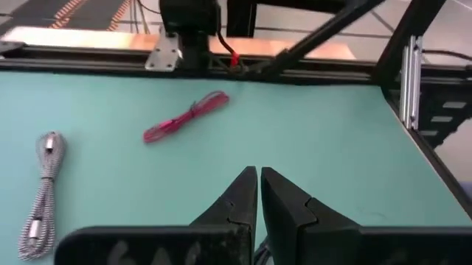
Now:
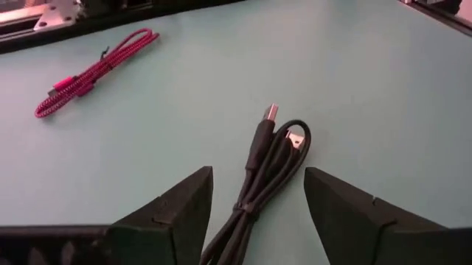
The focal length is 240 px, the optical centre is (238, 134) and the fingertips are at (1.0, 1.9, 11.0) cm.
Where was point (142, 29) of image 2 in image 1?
[218, 90]
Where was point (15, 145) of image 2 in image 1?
[128, 158]
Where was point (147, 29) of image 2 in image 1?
[221, 91]
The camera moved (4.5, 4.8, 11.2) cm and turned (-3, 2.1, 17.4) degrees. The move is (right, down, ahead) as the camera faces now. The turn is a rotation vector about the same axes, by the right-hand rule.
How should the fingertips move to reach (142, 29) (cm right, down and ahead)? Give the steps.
In image 1: (218, 90)
Lens distortion: small
Without the rotation = (218, 90) rotated by (3, -2.1, -17.4) degrees = (195, 86)
Parallax in y = 86 - 29 = 57 px
Pixels from centre = 86 - 134 = -48 px
Depth = (focal length · move down - pixels from centre · move ahead) / parallax = (240 · 4.8 - (-48) · 11.2) / 57 = (1152 - (-537.6)) / 57 = 1689.6 / 57 = 29.6 cm
Right of the camera ≈ -11.9 cm
Down from the camera ≈ -13.2 cm
Offset = (right, down, depth) - fingertips = (-11.9, -13.2, 29.6) - (1.0, 1.9, 11.0) = (-12.9, -15.1, 18.6) cm
If I closed now, would that point be between the fingertips? no
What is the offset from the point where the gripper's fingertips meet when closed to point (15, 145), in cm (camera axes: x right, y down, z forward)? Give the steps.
In image 1: (128, 158)
Lens distortion: small
Without the rotation = (128, 158) rotated by (3, -2.1, -17.4) degrees = (129, 179)
Parallax in x = 129 - 15 = 114 px
Pixels from centre = 129 - 238 = -109 px
Depth = (focal length · move right - pixels from centre · move ahead) / parallax = (240 · 4.5 - (-109) · 11.2) / 114 = (1080 - (-1220.8)) / 114 = 2300.8 / 114 = 20.2 cm
Right of the camera ≈ -19.1 cm
Down from the camera ≈ 0.9 cm
Offset = (right, down, depth) - fingertips = (-19.1, 0.9, 20.2) - (1.0, 1.9, 11.0) = (-20.1, -1.0, 9.2) cm
If I closed now, would that point be between the fingertips? no
